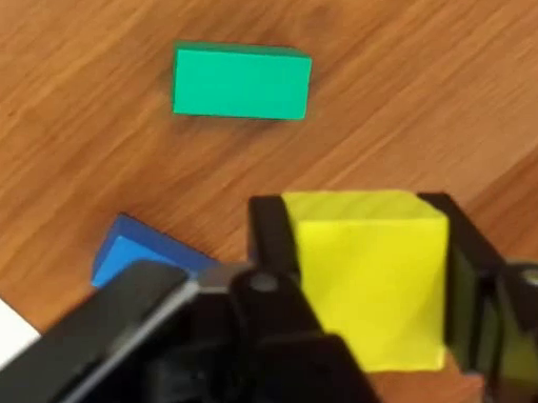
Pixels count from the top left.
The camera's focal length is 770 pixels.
<question>Which direction word would guide someone correctly about where the yellow block at (370, 235) is relative to the green block at (238, 79), left or right?</question>
<answer>Right</answer>
<question>Mirror the photo across its vertical centre line. From the yellow block at (370, 235), which way is the green block at (238, 79) now, right or left?</question>
<answer>Right</answer>
<question>If each object's y is its pixel distance from the top edge of the image, which is nearer zero, the yellow block at (370, 235) or the green block at (238, 79)?</question>
<answer>The green block</answer>
<question>Scanning this photo from bottom to top, which of the green block at (238, 79) or the yellow block at (370, 235) do you reach last?</question>
<answer>The green block</answer>
